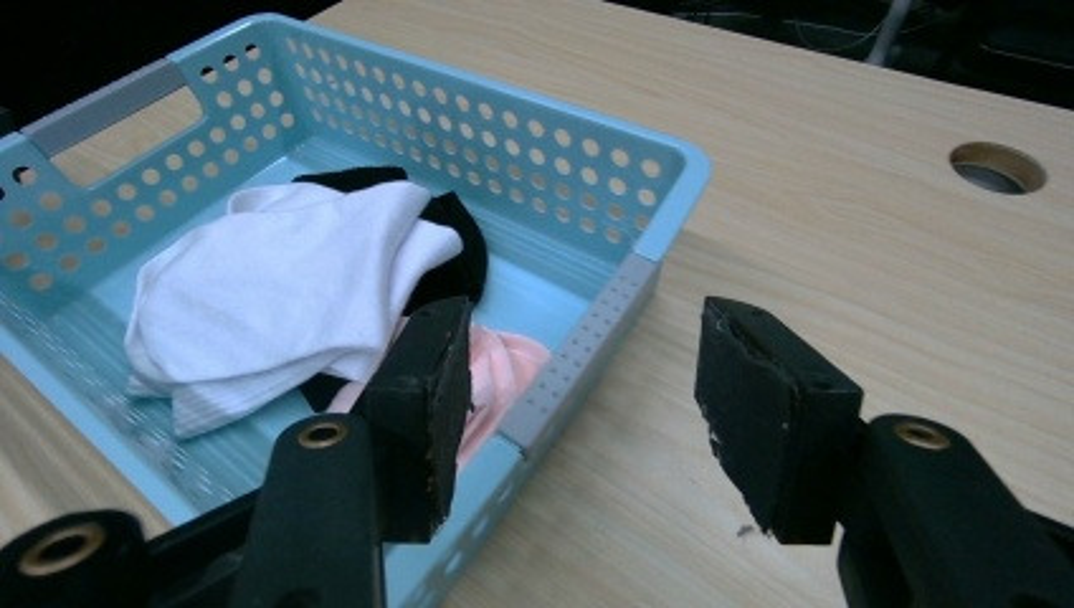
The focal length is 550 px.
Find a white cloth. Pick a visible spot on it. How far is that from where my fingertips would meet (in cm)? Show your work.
Where the fingertips would meet: pixel (579, 345), depth ~ 11.2 cm
White cloth: pixel (272, 292), depth ~ 24.4 cm
Ahead = object depth - fingertip depth = 24.4 - 11.2 = 13.2 cm
Right of the fingertips ~ -12.6 cm
Down from the fingertips ~ -1.4 cm
Distance = sqrt(ahead**2 + right**2 + down**2) = sqrt(13.2**2 + (-12.6)**2 + (-1.4)**2) = 18.3 cm
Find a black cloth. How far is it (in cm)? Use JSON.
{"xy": [469, 257], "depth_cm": 27.8}
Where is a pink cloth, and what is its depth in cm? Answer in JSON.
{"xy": [500, 368], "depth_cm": 23.6}
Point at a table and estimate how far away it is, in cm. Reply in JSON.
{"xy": [811, 163], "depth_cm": 33.8}
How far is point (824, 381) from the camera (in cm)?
7.0
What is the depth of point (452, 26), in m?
0.476
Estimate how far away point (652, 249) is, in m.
0.190
